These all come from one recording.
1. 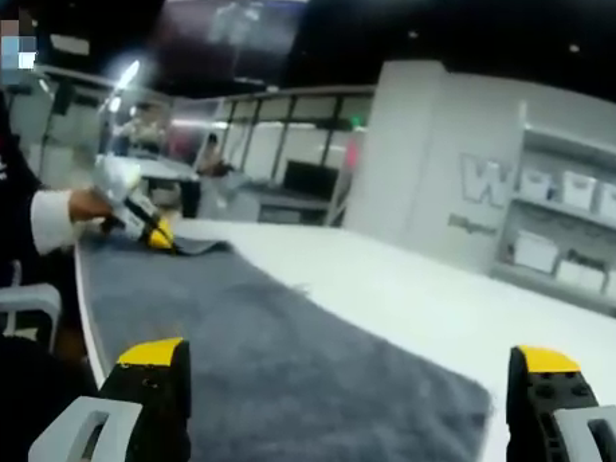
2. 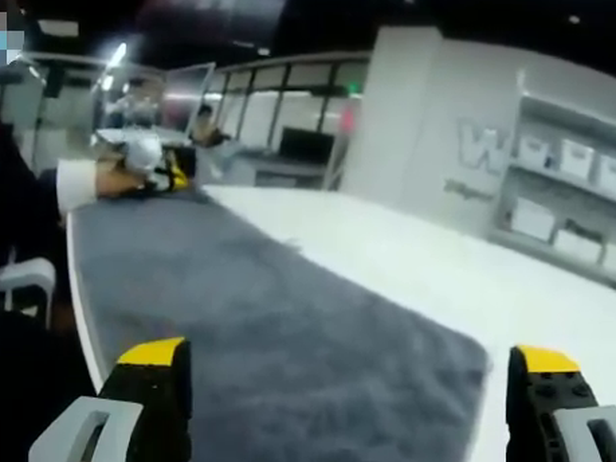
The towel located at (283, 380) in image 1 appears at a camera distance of 0.25 meters.
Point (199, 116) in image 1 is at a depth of 0.82 meters.
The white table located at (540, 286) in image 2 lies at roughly 0.53 meters from the camera.
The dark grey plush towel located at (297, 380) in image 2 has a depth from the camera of 0.20 meters.
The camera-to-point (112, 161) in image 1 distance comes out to 0.37 meters.
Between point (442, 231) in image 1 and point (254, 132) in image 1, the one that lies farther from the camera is point (254, 132) in image 1.
